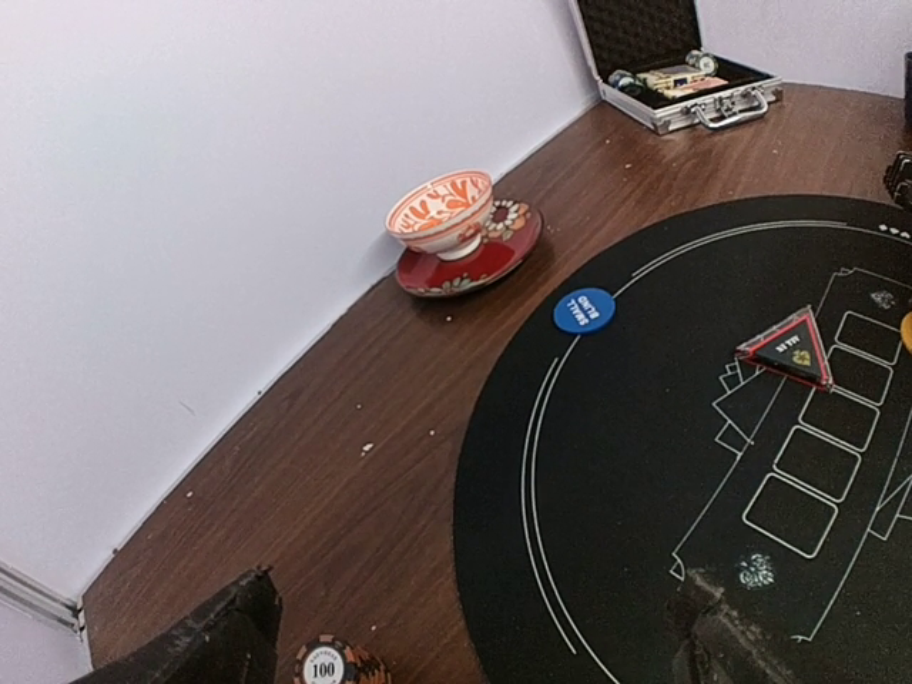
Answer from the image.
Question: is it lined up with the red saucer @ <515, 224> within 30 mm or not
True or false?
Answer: False

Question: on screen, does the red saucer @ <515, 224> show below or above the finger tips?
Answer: Above

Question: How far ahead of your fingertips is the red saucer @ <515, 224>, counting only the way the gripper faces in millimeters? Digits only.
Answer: 433

